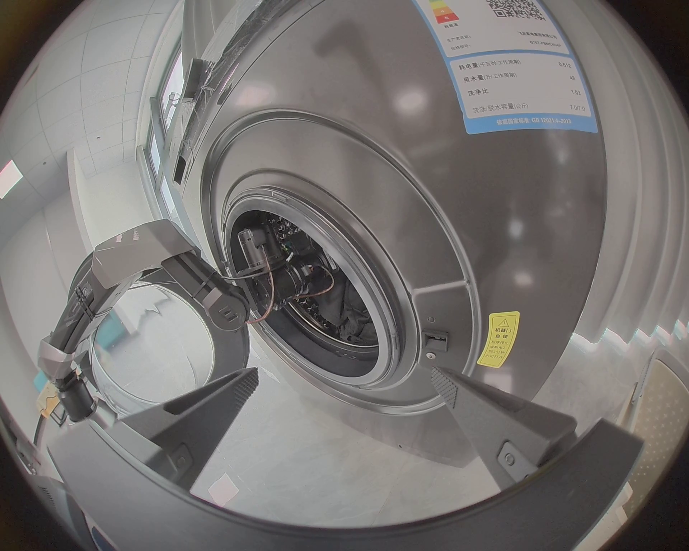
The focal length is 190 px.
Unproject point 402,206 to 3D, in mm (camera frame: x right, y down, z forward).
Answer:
(33, -39, 99)

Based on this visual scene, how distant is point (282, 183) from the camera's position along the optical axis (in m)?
0.145

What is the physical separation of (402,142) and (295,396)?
2.531ft

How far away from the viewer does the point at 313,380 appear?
38.4 cm

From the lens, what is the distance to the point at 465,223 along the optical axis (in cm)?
8.2

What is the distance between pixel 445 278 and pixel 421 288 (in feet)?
0.065

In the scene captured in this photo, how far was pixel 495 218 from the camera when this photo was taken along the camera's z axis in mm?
71

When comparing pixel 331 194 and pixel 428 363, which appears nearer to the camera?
pixel 331 194

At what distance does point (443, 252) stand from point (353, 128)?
0.086 m

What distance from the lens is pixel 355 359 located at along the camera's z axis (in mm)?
311

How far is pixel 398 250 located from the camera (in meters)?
0.118

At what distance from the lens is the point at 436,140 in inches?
2.70

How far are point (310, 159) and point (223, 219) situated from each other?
0.207 metres

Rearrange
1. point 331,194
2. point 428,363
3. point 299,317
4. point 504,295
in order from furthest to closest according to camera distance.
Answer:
point 299,317
point 428,363
point 331,194
point 504,295

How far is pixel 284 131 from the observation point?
4.35 inches

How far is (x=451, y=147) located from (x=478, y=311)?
0.093 metres

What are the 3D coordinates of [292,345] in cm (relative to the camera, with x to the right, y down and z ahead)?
(-10.7, 14.4, 36.1)

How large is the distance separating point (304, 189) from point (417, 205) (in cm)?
8.8

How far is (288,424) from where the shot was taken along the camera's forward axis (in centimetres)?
50.8

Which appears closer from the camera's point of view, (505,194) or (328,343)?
(505,194)

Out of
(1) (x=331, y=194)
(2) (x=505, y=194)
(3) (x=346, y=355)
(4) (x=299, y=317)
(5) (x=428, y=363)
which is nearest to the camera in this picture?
(2) (x=505, y=194)

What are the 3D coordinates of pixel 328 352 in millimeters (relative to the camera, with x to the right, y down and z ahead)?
(-31, 152, 352)
